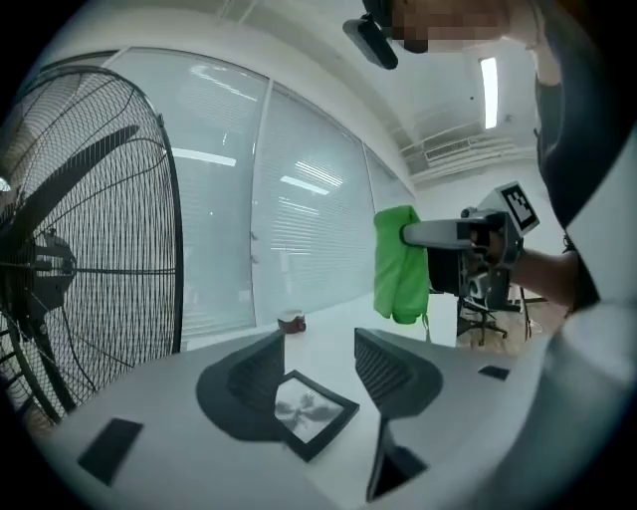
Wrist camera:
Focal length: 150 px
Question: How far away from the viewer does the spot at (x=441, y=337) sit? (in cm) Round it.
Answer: Around 32 cm

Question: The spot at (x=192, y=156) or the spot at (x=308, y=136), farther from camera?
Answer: The spot at (x=308, y=136)

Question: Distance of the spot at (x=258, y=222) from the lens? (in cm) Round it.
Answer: Around 60 cm

